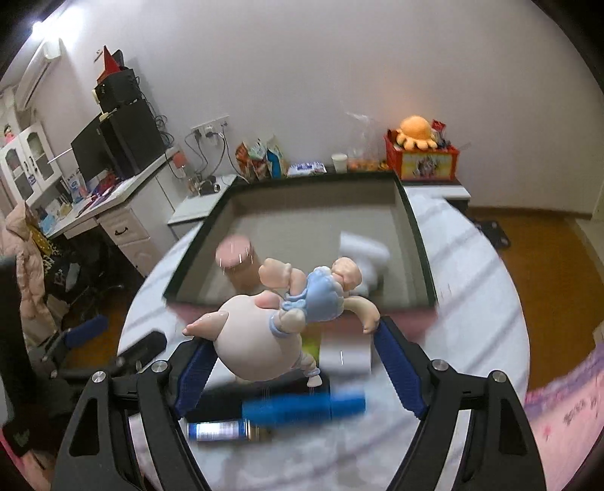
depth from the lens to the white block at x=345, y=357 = 191 mm.
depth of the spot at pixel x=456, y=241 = 267 mm.
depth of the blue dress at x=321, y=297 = 99 mm.
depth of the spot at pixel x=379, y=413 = 161 mm.
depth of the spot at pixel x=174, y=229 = 1099 mm.
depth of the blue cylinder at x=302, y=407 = 160 mm.
